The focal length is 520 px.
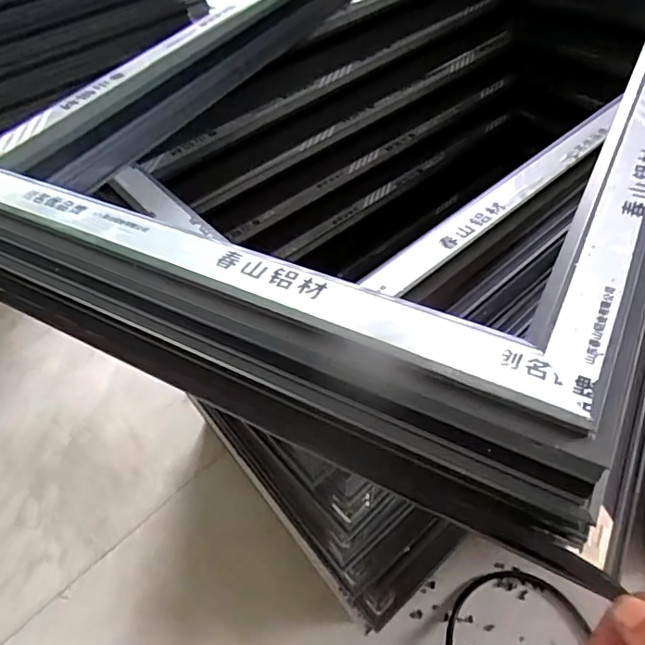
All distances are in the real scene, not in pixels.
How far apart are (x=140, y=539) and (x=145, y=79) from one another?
754mm

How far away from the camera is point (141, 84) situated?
51.8cm

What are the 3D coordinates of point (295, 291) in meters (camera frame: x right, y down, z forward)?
(-0.014, -0.017, 0.279)

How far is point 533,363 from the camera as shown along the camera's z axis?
22.8 cm

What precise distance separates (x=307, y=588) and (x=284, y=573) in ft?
0.144

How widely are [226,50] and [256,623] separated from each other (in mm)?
811

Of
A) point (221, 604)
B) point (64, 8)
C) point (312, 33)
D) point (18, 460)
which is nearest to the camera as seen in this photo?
point (312, 33)

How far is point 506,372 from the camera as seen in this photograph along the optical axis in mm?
228

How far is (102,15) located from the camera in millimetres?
1630

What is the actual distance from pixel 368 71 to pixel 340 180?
17.8cm

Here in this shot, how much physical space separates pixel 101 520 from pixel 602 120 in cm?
99.8

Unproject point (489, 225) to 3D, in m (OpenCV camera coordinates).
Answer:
(0.134, -0.078, 0.404)

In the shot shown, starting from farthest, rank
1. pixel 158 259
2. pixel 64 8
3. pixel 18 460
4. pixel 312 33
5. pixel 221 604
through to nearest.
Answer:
pixel 64 8, pixel 18 460, pixel 221 604, pixel 312 33, pixel 158 259

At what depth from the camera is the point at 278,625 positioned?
0.836m

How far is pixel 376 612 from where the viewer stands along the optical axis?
0.605 metres

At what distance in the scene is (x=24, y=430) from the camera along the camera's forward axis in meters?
1.092

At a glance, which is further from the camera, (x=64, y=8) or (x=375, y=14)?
(x=64, y=8)

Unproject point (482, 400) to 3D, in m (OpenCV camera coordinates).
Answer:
(0.071, 0.034, 0.228)

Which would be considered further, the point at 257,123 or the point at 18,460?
the point at 18,460

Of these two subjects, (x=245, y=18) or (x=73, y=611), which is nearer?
(x=245, y=18)

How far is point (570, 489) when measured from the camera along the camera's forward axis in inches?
9.21

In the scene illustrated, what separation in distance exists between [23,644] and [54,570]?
0.345ft

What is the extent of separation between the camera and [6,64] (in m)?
1.689
